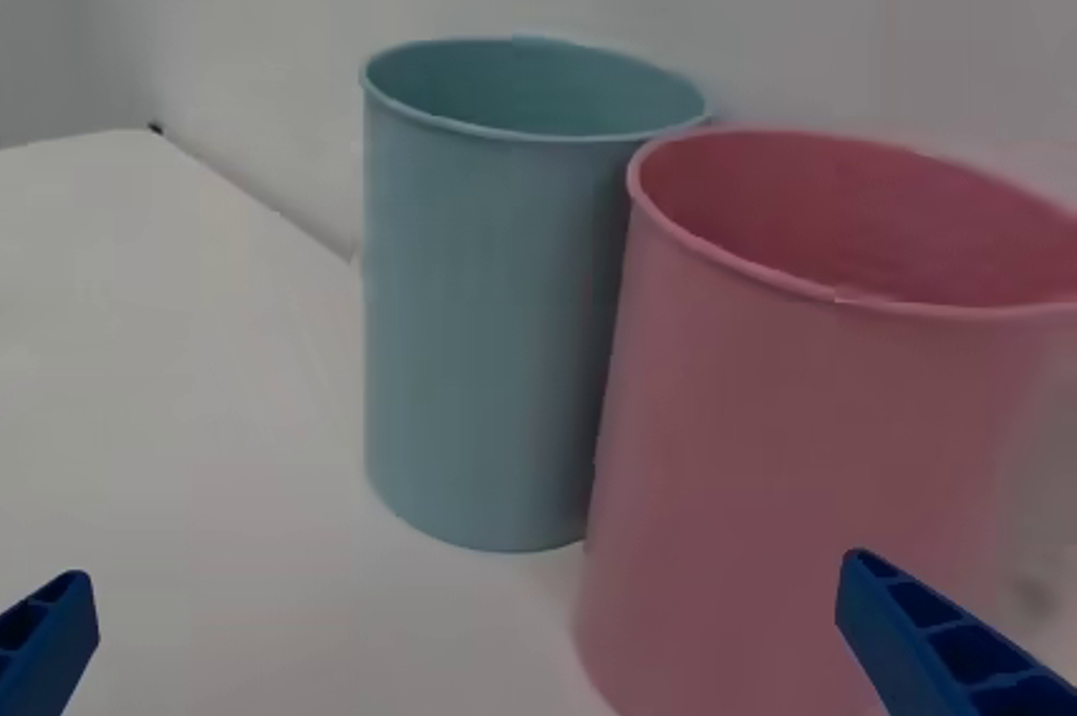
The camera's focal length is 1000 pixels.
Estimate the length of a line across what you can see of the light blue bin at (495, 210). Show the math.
Actual size ≈ 26.6 cm
Opposite edges: (407, 520), (550, 39)
Apparent size = √((550 − 407)² + (520 − 39)²) = 502 px
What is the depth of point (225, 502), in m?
0.53
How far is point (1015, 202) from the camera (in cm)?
38.4
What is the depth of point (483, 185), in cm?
41.0
